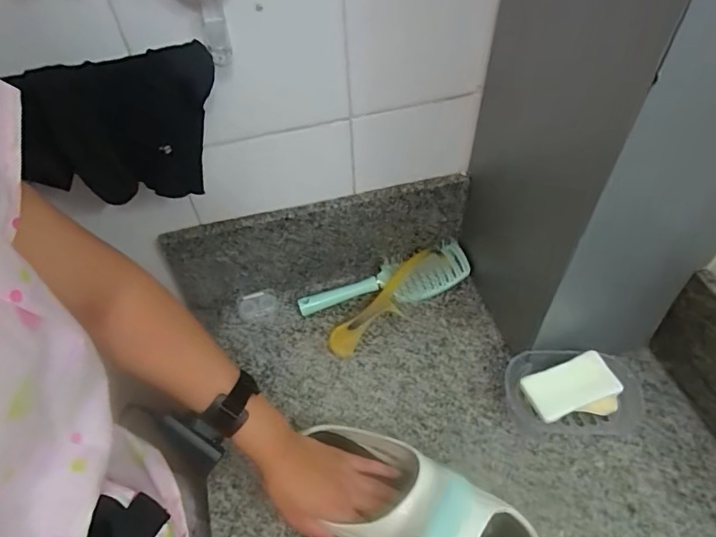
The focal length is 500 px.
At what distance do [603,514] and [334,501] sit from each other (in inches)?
11.74

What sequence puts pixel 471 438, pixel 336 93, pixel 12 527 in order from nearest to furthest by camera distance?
pixel 12 527 → pixel 336 93 → pixel 471 438

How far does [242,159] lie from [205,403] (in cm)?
26.9

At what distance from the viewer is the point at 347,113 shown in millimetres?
555

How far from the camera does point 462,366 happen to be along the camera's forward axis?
2.158 feet

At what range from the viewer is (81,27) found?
0.429 m

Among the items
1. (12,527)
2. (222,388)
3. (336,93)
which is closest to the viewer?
(12,527)

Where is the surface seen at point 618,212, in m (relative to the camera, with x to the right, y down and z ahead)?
(0.286, -0.061, 0.547)

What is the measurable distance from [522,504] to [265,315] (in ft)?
1.312

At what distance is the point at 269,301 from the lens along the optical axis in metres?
0.718

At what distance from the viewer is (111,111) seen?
0.424 m

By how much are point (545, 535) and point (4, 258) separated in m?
0.554

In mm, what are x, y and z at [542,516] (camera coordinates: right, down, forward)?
(202, 271, 545)

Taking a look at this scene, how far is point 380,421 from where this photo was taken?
2.016ft

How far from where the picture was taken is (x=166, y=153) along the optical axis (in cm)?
44.6

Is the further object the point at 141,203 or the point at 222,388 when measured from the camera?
the point at 141,203

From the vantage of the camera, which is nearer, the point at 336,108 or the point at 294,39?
the point at 294,39

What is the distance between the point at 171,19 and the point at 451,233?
1.499 ft

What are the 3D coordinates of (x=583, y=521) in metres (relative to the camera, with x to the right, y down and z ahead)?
(0.245, 0.274, 0.541)

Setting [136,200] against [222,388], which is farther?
[136,200]

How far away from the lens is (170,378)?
432mm

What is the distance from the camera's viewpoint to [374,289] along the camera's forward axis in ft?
2.336

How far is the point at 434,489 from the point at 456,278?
12.79 inches
